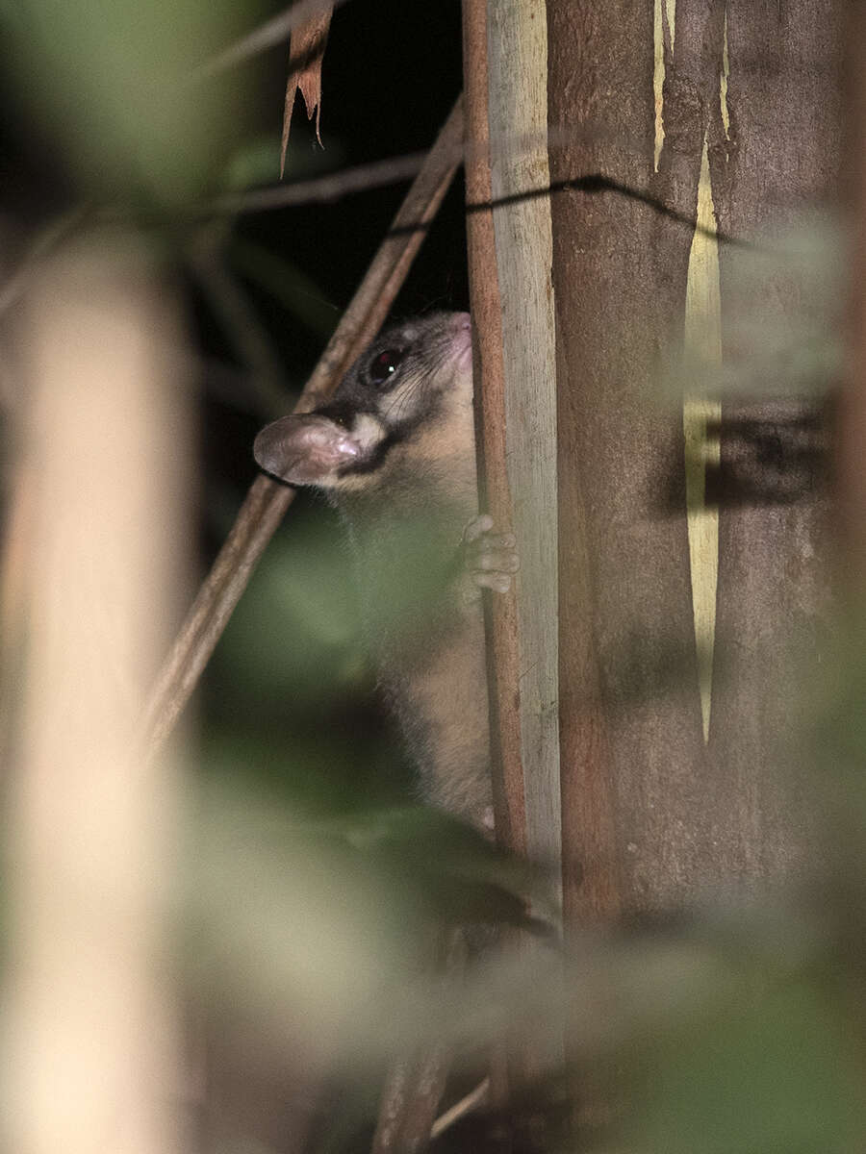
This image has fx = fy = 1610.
Distance of the leadbeater's possum at pixel (414, 538) from the lens? In m, please. A rough figure will do. 0.35m
